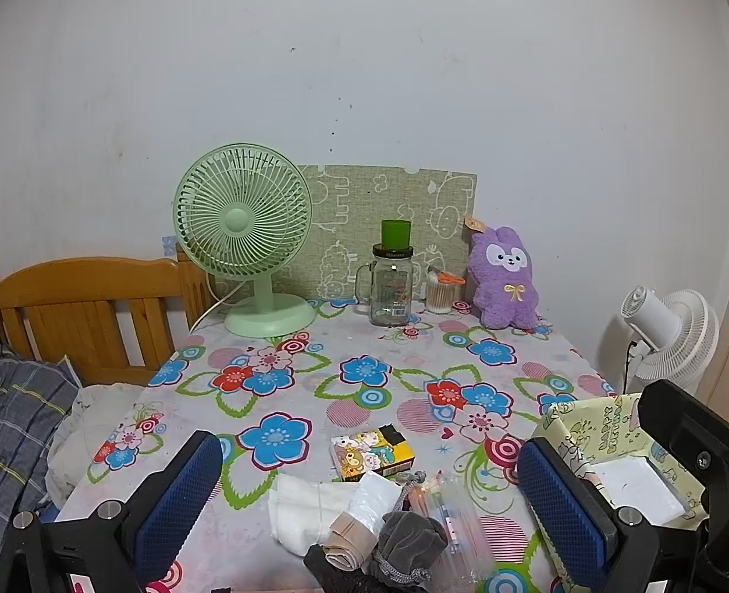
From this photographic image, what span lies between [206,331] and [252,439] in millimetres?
317

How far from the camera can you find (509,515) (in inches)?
10.35

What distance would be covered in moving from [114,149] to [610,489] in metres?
1.05

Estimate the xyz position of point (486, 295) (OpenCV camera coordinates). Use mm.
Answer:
(230, -4, 653)

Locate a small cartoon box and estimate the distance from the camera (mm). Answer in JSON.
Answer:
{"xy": [372, 452], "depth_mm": 320}

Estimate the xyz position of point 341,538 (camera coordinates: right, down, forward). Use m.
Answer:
(-0.016, 0.158, 0.197)

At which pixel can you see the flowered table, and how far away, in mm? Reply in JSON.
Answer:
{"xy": [377, 385], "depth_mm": 468}

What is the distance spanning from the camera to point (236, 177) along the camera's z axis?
46.6 cm

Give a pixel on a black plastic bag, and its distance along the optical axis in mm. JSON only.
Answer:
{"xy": [372, 589], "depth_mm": 168}

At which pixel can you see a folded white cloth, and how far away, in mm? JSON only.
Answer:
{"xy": [302, 514], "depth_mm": 233}

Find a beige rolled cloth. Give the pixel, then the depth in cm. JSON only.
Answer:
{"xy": [344, 537], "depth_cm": 19.5}

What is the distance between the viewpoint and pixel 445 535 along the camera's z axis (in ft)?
0.64

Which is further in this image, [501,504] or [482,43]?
[482,43]

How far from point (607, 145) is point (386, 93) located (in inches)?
21.07

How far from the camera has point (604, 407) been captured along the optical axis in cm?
26.8

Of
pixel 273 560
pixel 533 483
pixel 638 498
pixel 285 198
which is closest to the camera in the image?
pixel 533 483

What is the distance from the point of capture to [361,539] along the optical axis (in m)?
0.20

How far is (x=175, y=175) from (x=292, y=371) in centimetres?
50.7

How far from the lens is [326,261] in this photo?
749 mm

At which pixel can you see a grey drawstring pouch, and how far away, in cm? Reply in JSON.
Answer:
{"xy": [405, 549], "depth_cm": 18.4}

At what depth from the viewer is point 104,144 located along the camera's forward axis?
2.024 feet

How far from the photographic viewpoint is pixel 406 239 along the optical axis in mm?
614

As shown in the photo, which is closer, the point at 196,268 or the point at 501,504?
the point at 501,504
